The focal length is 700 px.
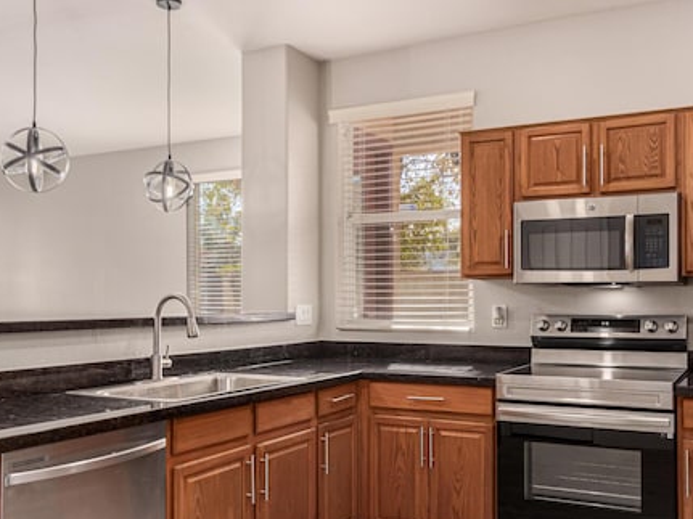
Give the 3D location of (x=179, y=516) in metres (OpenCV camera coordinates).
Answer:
(-0.57, 0.89, 2.43)

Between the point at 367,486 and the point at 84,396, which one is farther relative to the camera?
the point at 367,486

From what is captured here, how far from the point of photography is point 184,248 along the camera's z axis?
6.58m

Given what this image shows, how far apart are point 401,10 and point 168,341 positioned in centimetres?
202

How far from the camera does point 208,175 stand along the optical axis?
6639 mm

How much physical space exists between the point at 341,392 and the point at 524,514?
1.00m

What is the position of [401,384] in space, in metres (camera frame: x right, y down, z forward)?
(0.27, 0.61, 3.36)

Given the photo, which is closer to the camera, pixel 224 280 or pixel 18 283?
pixel 224 280

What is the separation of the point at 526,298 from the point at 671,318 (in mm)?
748

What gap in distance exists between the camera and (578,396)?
9.52 feet

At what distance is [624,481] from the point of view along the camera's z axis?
2.80m

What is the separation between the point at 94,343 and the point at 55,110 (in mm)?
3518

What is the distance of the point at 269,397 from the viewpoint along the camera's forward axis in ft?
9.35

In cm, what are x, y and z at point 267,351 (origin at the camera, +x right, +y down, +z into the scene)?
(-43, 50, 386)

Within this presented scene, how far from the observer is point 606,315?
3.40 metres

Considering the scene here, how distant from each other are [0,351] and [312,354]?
1974 millimetres

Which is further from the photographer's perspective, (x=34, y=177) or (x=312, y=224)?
(x=312, y=224)

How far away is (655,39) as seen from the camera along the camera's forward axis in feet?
11.3

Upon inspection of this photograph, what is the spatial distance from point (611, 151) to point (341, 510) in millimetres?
2125

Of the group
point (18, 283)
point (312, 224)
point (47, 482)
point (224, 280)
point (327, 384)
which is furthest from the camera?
point (18, 283)

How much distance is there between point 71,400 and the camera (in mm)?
2509

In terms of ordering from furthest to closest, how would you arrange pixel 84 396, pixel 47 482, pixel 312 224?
pixel 312 224
pixel 84 396
pixel 47 482

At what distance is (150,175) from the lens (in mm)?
4099
